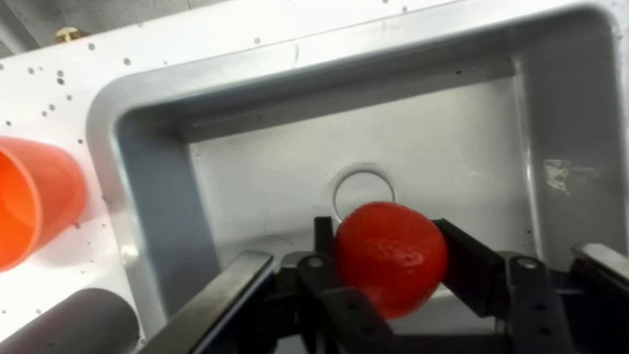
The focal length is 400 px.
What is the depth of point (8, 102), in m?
0.20
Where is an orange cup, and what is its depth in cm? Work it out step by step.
Pixel: (47, 203)
Edges: (28, 141), (28, 256)
Apparent size = 256 - 141 = 115 px
Actual size ≈ 4.9 cm
Distance from the camera = focal length * actual size / apparent size = 400 * 4.9 / 115 = 17.0 cm
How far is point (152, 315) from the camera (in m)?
0.21
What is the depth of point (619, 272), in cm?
11.0
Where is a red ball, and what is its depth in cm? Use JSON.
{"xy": [391, 251], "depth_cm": 13.5}
